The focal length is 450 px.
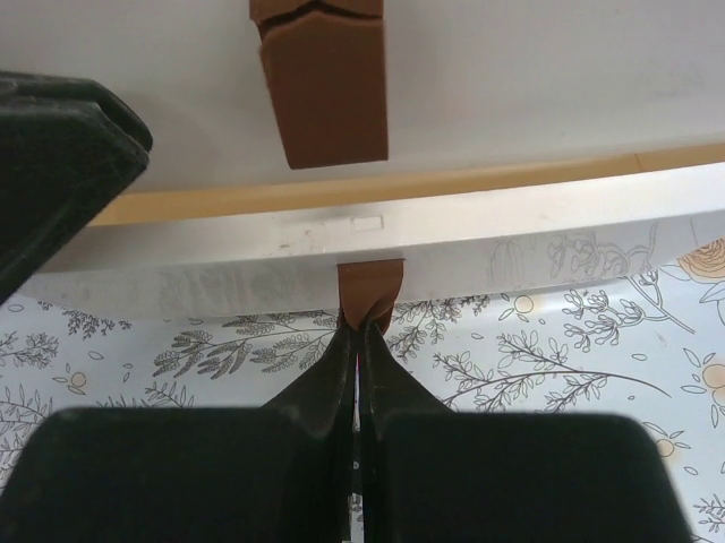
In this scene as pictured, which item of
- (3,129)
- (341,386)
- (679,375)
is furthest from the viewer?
(679,375)

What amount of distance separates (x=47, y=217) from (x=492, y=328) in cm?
18.7

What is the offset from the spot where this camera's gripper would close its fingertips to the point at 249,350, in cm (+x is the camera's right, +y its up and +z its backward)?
(-5.4, -1.7, -6.9)

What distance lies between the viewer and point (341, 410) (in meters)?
0.078

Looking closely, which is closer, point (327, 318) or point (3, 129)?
point (3, 129)

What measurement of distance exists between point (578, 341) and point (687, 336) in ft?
0.169

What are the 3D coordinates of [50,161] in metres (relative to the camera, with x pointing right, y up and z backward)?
(-0.047, 0.017, -0.066)

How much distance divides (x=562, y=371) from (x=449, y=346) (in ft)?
0.179

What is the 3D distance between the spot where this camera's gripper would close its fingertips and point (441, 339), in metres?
0.077

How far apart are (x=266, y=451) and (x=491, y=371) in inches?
7.66

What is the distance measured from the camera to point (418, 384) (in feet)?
0.299

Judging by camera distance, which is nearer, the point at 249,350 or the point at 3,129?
the point at 3,129

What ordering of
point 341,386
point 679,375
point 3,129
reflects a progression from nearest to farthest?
point 3,129 < point 341,386 < point 679,375

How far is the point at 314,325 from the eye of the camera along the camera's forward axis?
0.718 ft

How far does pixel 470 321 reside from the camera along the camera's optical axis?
0.708 ft

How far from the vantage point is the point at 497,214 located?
118 mm

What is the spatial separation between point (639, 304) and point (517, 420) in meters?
0.217

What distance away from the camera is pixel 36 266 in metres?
0.072

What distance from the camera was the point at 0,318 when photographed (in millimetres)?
227

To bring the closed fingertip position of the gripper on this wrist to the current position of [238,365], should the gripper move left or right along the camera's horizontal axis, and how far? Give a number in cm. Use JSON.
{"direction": "left", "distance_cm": 6.0}

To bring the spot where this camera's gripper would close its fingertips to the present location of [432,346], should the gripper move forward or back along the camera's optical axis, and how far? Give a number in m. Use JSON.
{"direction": "forward", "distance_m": 0.065}

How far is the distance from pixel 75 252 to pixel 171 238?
0.030m

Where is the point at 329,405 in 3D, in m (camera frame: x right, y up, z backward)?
(-0.006, -0.023, -0.080)

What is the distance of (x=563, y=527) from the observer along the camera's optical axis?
2.9 cm

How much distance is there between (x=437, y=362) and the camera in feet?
0.700

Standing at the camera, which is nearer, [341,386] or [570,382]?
[341,386]

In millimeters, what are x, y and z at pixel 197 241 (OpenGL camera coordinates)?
(-45, 10, -121)
